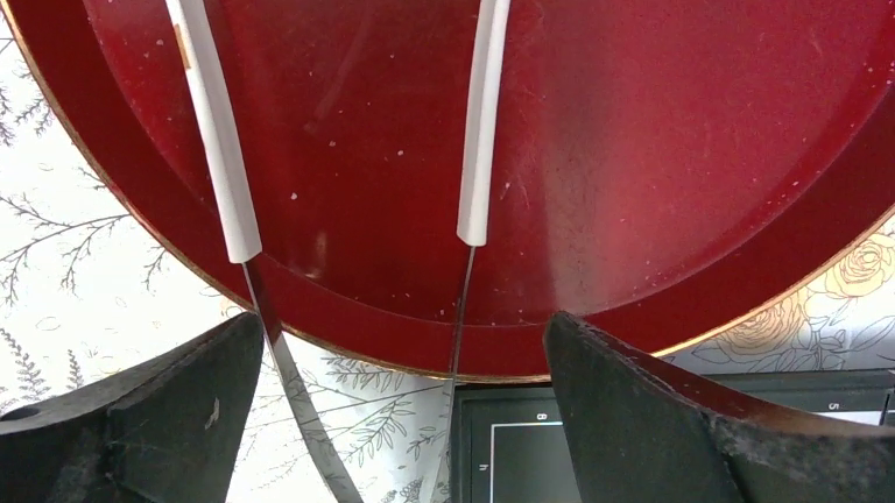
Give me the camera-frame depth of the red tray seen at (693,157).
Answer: It's about 17.4 centimetres away.
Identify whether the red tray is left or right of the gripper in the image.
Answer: The answer is right.
